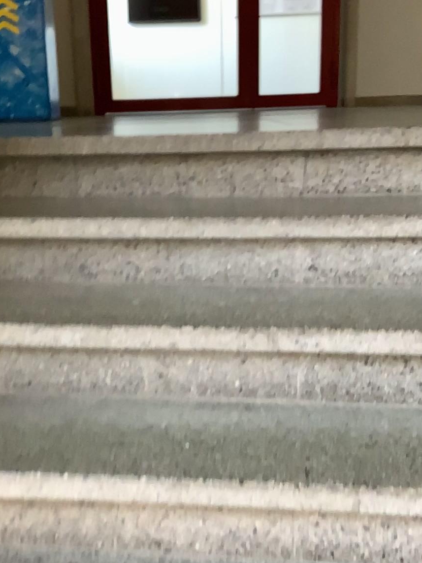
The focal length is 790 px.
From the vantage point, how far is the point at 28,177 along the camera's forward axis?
2090mm

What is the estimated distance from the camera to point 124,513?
1.33 metres

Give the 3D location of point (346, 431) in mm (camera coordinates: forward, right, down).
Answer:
(1433, 245, 272)

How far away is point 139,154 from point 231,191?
0.32 metres

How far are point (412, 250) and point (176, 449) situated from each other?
734 millimetres

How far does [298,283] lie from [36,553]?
0.79 m

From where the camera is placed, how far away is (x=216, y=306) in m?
1.67

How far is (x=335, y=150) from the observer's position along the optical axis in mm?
2013

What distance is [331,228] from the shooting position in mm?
1755

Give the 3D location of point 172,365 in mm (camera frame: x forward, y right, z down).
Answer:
(1559, -76, 166)

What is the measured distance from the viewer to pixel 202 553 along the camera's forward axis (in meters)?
1.32

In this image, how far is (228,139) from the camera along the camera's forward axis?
2.09 metres

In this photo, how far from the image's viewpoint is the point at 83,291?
5.84 feet

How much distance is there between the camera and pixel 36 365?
5.24 ft

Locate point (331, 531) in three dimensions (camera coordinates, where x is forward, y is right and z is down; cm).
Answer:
(130, 20, 41)
